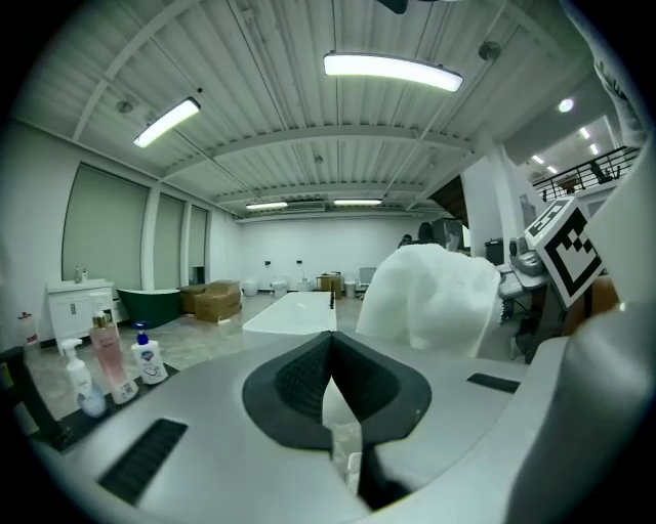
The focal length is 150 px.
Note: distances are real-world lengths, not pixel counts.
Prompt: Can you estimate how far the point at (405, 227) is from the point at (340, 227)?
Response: 223 cm

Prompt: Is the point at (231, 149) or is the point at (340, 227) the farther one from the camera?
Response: the point at (340, 227)

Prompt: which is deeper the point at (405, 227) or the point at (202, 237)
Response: the point at (405, 227)

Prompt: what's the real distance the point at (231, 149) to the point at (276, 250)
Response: 367 cm

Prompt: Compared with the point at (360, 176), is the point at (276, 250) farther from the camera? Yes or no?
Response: yes

